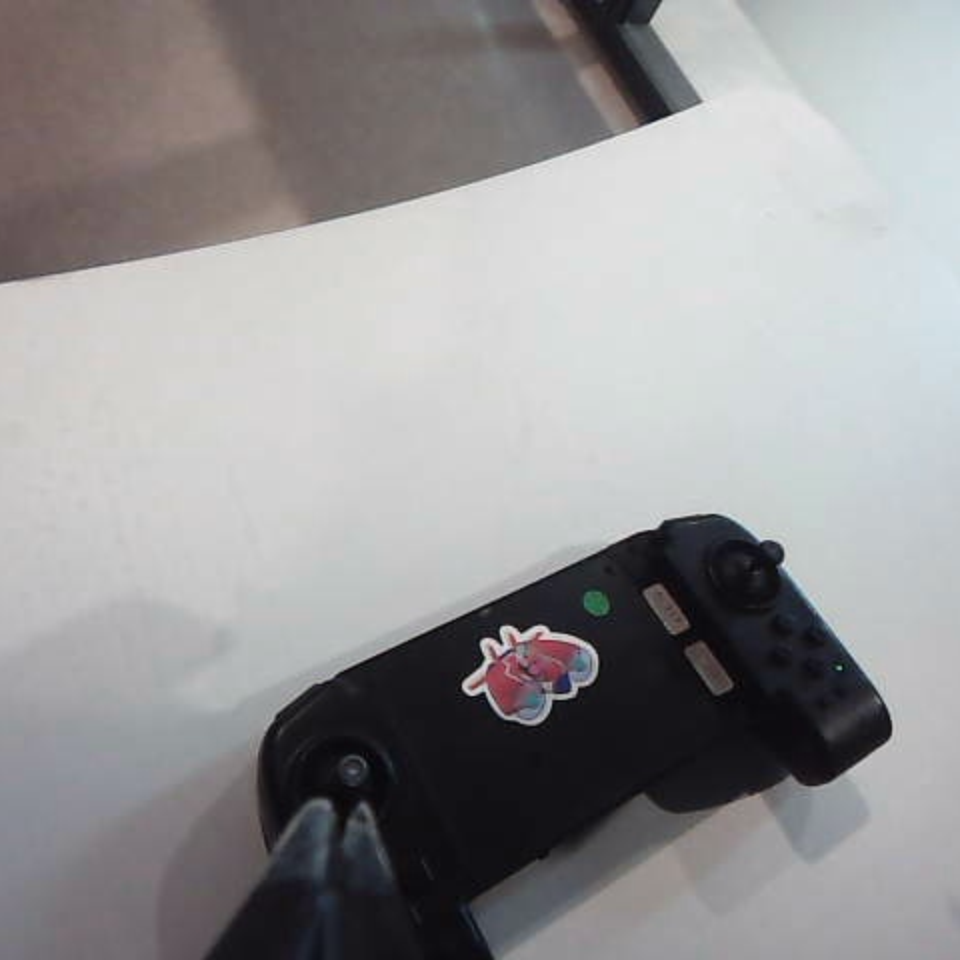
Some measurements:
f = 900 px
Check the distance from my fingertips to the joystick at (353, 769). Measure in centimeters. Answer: 18.8
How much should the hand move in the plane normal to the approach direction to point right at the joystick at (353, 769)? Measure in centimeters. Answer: 1.4 to the left / 13.1 down
